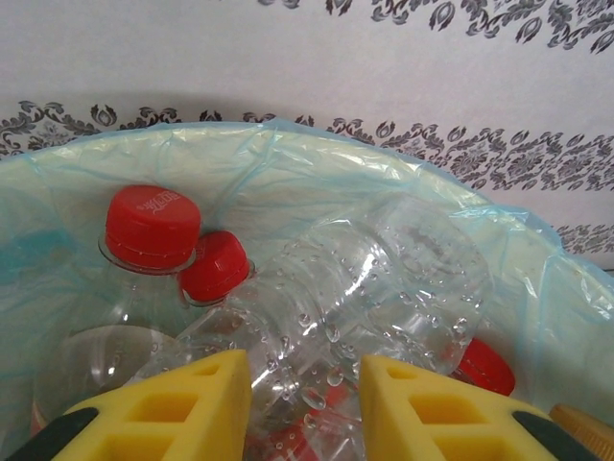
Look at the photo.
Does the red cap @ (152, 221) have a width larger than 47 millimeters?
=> no
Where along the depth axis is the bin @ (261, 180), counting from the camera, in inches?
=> 6.0 inches
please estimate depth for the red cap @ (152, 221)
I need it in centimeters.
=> 12.0 centimeters
